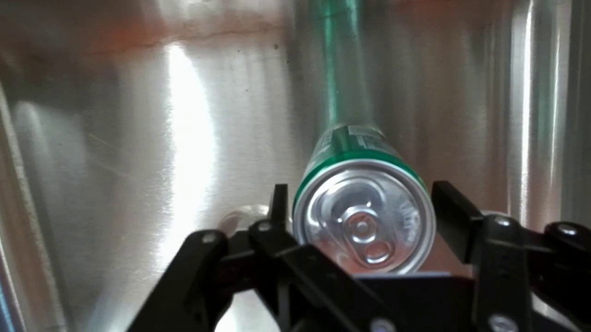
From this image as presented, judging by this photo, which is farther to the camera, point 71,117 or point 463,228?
point 71,117

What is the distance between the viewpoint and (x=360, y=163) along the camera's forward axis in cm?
12.5

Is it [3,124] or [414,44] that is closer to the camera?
[414,44]

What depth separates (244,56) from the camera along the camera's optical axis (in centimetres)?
21.7

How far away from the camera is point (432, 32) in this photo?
7.77 inches

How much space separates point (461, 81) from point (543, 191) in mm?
78

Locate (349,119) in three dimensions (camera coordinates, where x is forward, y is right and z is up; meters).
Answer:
(0.218, 0.033, 0.028)

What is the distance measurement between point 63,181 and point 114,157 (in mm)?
44

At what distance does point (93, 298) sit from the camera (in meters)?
0.265

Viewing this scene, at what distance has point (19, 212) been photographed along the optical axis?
0.790 ft

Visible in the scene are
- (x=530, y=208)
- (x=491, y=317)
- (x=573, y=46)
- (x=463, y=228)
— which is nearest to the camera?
(x=491, y=317)

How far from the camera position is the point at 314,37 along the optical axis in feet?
0.685

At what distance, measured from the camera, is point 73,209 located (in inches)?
9.80

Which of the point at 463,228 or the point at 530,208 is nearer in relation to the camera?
the point at 463,228

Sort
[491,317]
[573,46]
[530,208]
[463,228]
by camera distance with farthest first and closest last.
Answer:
[530,208]
[573,46]
[463,228]
[491,317]

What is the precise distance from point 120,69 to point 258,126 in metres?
0.099

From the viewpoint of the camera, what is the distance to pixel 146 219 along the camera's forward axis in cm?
24.9

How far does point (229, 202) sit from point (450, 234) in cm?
15.2

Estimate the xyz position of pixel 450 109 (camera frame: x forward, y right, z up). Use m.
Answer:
(0.205, 0.092, 0.032)

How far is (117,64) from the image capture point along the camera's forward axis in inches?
8.83

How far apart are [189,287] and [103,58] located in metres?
0.196

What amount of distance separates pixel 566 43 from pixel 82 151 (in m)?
0.304

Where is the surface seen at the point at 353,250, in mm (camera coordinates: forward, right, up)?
(133, 22, -35)
